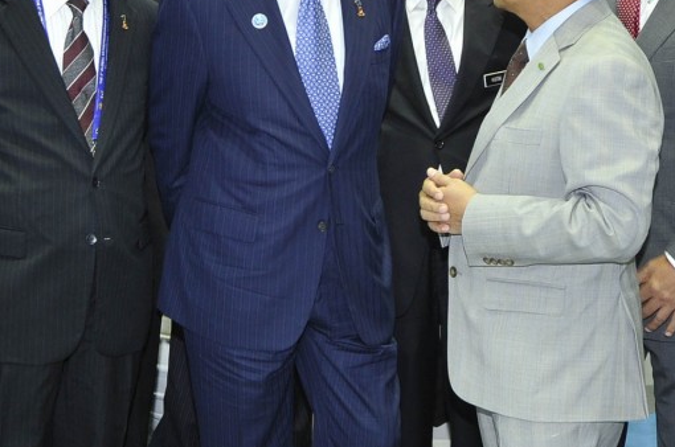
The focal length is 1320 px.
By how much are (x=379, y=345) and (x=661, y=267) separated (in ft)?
1.95

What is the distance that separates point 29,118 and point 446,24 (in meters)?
1.09

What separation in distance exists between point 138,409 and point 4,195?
2.76 ft

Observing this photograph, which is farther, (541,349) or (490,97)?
(490,97)

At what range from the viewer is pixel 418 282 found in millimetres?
3163

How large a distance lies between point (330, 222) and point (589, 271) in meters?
0.59

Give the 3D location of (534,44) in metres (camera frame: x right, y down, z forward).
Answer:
(0.35, -0.32, 2.40)

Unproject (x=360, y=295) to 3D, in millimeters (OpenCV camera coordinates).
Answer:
(47, 149, 2752)

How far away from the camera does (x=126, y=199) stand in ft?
8.90

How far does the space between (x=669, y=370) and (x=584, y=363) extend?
1.54ft

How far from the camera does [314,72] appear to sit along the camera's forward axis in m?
2.69

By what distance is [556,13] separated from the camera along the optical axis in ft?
7.77

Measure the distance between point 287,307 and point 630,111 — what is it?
2.64 feet

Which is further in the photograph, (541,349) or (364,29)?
(364,29)

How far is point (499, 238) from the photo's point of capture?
7.52ft

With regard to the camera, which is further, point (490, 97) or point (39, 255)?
point (490, 97)

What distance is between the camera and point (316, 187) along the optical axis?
2670mm

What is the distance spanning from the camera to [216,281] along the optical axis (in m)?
2.69

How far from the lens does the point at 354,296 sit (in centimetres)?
274

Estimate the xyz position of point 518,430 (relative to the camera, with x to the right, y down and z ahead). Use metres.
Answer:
(0.32, 0.36, 2.38)

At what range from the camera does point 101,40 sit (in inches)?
108
